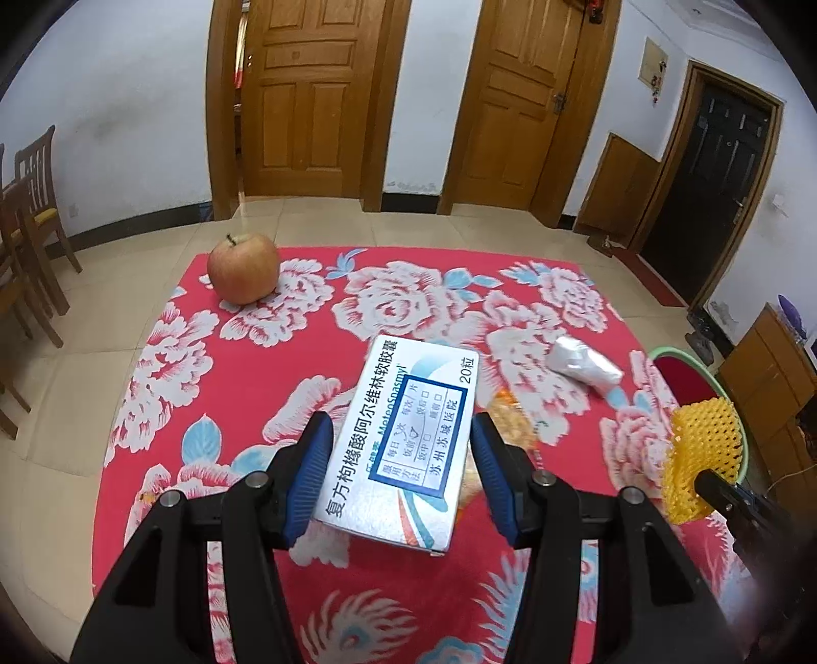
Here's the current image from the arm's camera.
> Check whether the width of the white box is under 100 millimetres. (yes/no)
yes
